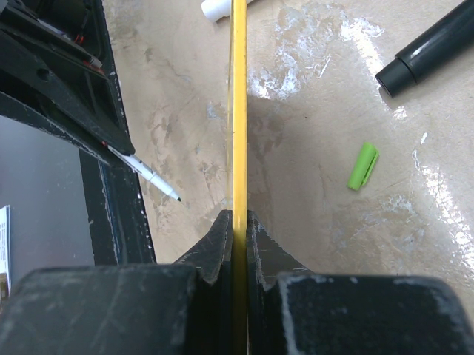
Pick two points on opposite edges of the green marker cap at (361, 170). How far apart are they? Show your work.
Actual size ~ 4.1 cm
Edge pixels: (354, 189), (372, 145)
Apparent size = sqrt((372 - 354)**2 + (189 - 145)**2) = 48 px
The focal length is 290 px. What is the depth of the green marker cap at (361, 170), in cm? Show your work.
Distance from the camera = focal length * actual size / apparent size = 290 * 4.1 / 48 = 24.8 cm
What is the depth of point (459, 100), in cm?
22.8
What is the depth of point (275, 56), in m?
0.316
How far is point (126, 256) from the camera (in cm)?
39.3
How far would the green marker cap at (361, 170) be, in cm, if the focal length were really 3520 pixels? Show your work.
Distance from the camera = focal length * actual size / apparent size = 3520 * 4.1 / 48 = 300.7 cm
